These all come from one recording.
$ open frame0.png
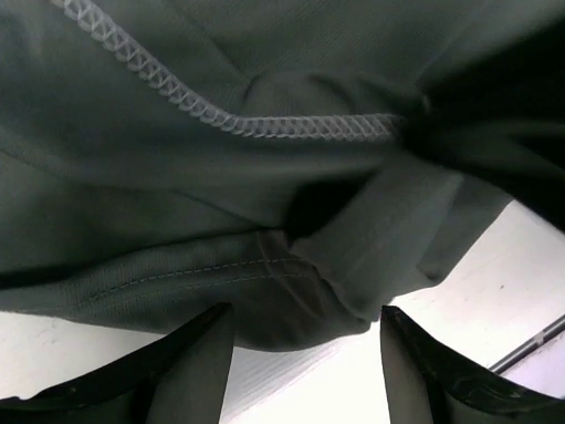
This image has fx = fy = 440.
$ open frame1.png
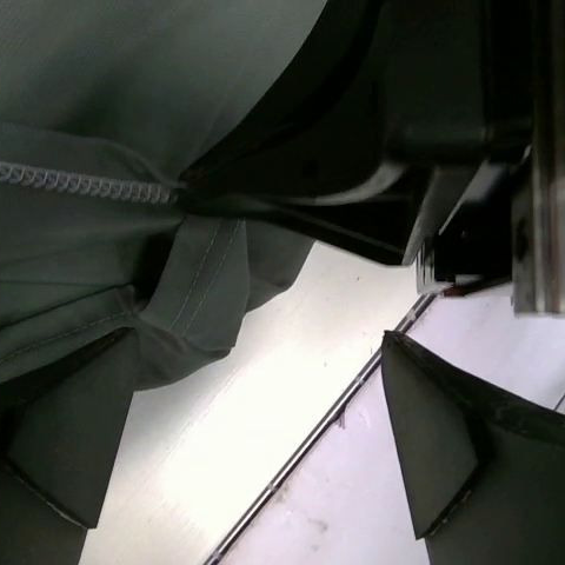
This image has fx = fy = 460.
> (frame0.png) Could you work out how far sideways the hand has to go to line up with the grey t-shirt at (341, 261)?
right 1.2 cm
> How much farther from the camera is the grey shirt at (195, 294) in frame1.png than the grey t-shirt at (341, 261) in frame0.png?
2.5 cm
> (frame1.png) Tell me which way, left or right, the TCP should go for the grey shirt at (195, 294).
left
